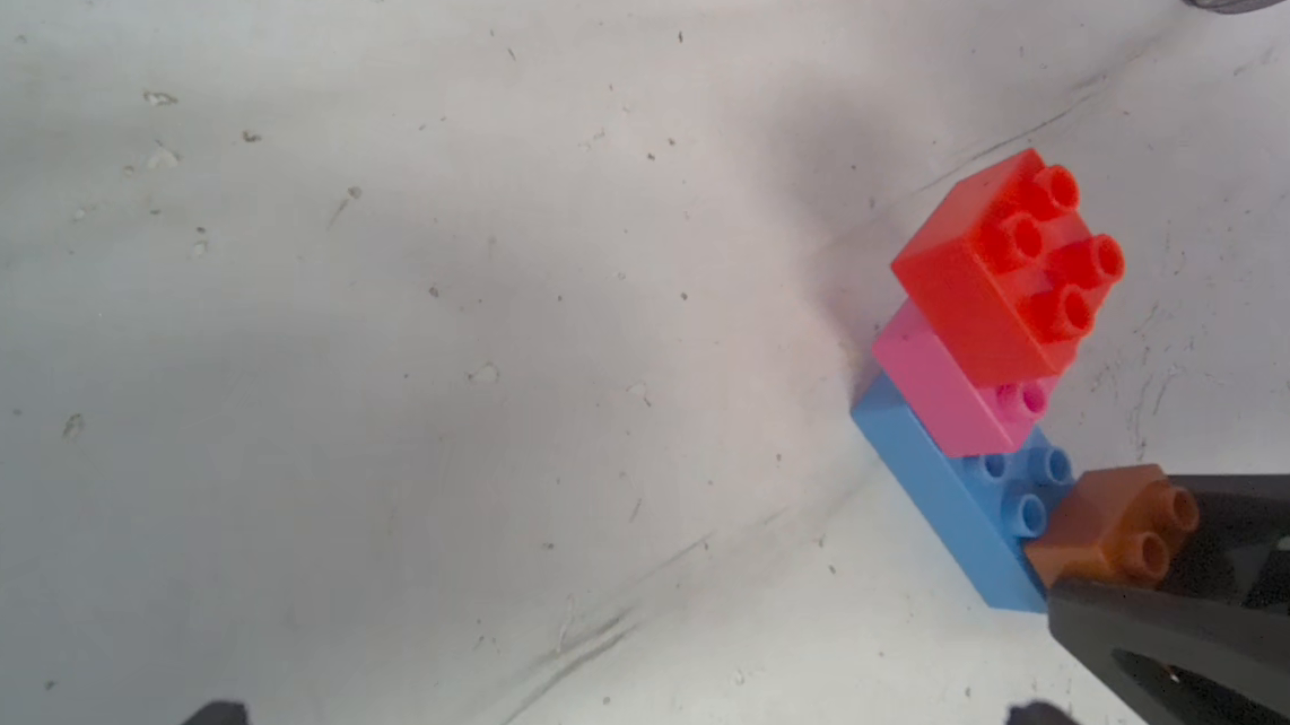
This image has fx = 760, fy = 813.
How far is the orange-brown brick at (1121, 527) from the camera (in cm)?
17.6
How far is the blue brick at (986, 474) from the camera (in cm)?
18.5
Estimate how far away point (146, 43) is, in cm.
13.9
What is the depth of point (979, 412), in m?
0.16
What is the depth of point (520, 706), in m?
0.14
